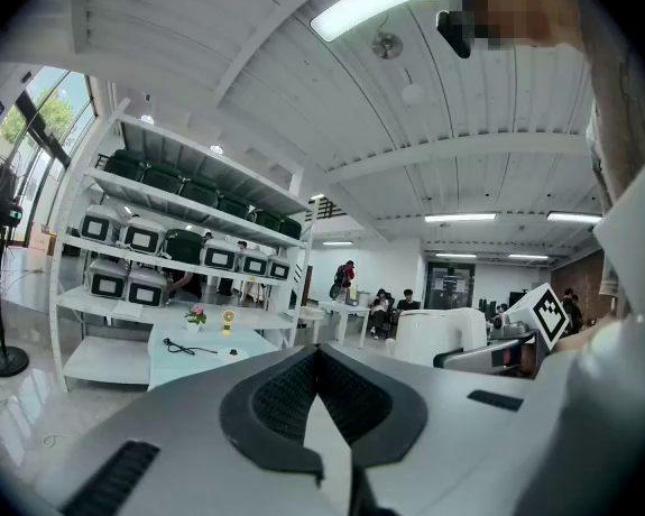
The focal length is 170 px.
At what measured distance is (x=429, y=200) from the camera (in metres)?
2.96

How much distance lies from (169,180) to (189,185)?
0.15 metres

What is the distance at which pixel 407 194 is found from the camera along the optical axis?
2.99 metres

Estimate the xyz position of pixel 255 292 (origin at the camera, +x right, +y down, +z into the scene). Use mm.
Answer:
(-1748, 895, 4165)

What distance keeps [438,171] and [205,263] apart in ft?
9.20

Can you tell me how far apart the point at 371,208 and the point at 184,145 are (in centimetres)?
364.8

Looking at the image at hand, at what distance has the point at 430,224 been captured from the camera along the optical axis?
379.5 centimetres

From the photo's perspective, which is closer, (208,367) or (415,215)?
(208,367)

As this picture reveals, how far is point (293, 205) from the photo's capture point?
74.72 inches

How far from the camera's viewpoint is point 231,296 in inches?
163.78

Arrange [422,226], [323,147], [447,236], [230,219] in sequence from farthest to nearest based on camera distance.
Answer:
[447,236] > [422,226] > [323,147] > [230,219]

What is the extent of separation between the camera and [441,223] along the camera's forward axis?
3.09 metres

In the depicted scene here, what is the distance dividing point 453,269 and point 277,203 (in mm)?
6457

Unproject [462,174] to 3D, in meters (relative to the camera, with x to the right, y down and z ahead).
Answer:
(2.137, -1.265, 2.014)

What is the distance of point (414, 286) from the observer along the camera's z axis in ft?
14.79

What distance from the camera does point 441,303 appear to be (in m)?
5.34

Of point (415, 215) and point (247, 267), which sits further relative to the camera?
point (415, 215)

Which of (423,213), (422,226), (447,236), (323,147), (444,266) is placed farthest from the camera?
(444,266)

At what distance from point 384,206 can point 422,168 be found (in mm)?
1448

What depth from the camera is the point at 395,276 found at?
15.820 ft

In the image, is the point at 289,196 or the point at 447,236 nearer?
the point at 289,196

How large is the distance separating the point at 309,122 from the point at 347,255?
4.29m

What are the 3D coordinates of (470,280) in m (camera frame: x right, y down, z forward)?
(5.327, 0.818, 4.999)
